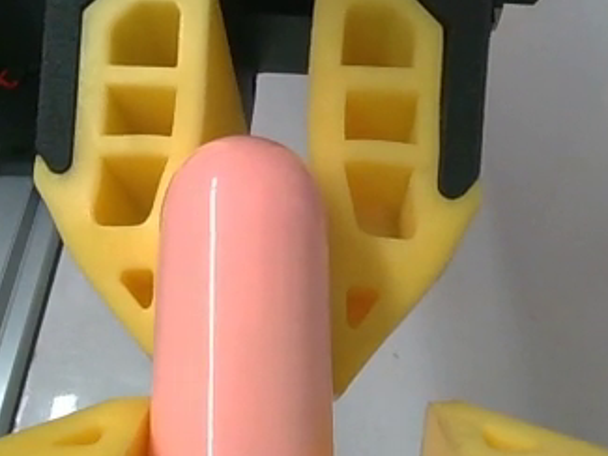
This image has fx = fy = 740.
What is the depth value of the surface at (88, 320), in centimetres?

Roughly 33.5cm

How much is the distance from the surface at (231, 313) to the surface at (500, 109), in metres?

Roughly 0.368m

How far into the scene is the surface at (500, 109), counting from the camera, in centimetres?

Roughly 42.1cm

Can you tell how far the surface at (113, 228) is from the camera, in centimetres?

Roughly 10.8cm

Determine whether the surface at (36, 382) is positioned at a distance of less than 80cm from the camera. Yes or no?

Yes

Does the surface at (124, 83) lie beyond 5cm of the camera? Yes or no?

Yes

